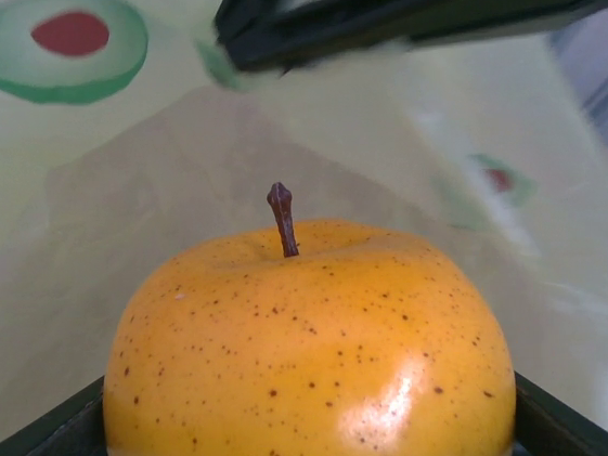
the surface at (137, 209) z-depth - 262 mm
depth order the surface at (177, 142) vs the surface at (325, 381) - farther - the surface at (177, 142)
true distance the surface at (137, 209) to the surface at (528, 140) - 305 mm
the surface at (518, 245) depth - 289 mm
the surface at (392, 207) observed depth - 290 mm
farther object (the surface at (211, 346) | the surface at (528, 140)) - the surface at (528, 140)
